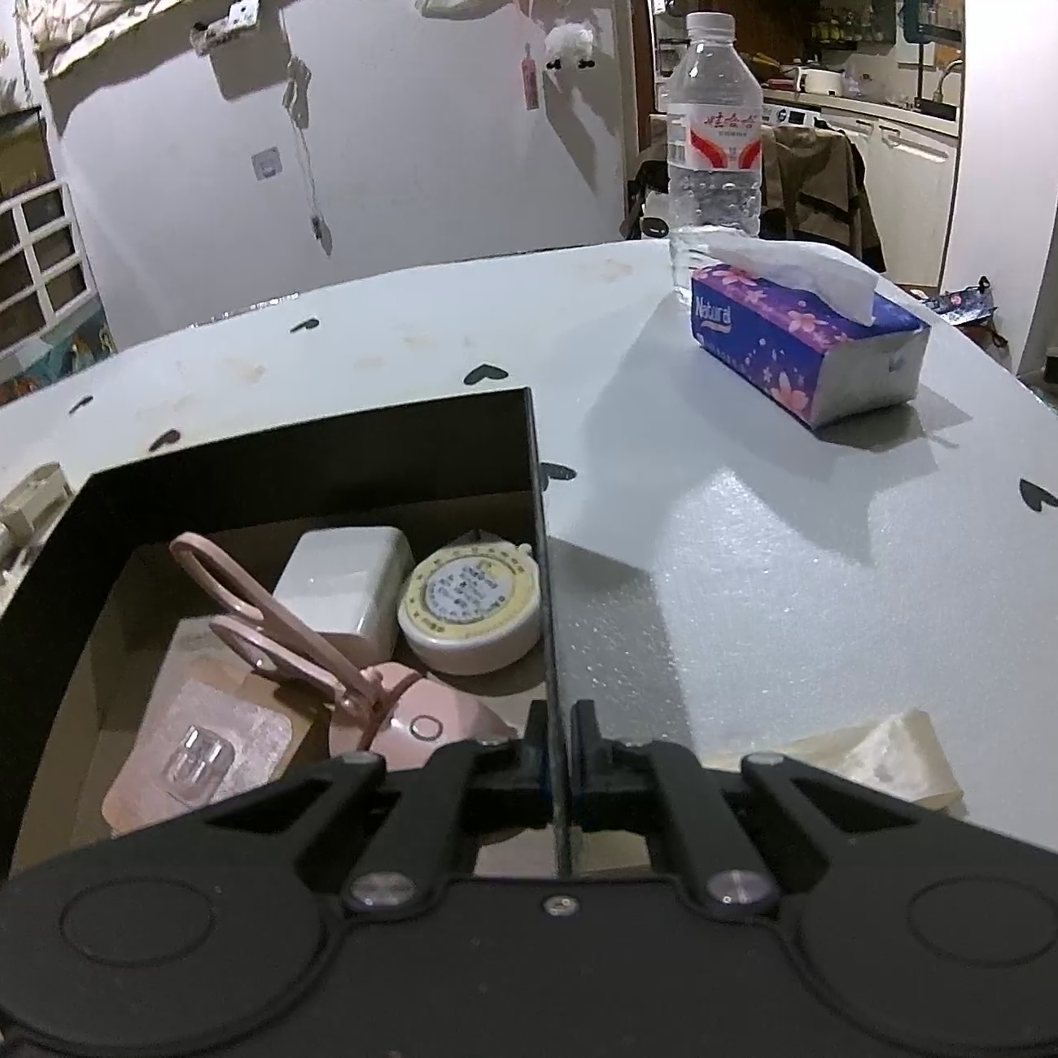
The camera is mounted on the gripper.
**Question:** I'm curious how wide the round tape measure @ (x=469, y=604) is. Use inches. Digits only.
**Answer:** 1.9

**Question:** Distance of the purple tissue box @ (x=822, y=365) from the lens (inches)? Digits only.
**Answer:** 10.1

